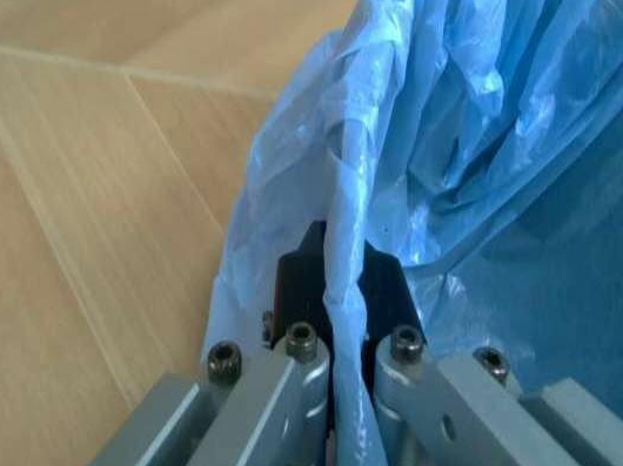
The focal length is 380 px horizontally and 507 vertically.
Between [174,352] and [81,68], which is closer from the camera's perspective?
[174,352]

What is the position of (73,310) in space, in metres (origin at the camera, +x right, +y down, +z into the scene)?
(-0.219, 0.053, 0.339)

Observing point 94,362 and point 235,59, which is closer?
point 94,362

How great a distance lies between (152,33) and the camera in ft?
1.506

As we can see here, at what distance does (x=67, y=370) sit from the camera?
32.1 centimetres

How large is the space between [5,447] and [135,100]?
0.917 feet

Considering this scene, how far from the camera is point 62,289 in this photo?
0.344 meters

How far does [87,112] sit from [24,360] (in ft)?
0.674

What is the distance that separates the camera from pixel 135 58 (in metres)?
0.444

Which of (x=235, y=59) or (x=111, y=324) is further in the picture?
(x=235, y=59)

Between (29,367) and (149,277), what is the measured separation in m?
0.113

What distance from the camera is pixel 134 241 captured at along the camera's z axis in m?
0.368

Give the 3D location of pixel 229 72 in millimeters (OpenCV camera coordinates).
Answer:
(-98, -144, 454)

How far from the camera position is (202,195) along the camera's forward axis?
39.5 centimetres

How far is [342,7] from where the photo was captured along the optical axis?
1.689 feet

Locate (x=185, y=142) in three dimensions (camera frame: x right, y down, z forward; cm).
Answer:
(-13.9, -7.4, 41.3)

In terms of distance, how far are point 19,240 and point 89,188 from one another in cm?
7.2

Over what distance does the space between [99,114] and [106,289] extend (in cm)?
15.7

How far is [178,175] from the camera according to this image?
398 mm

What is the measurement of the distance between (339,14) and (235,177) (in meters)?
0.233

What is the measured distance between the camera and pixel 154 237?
0.372 metres
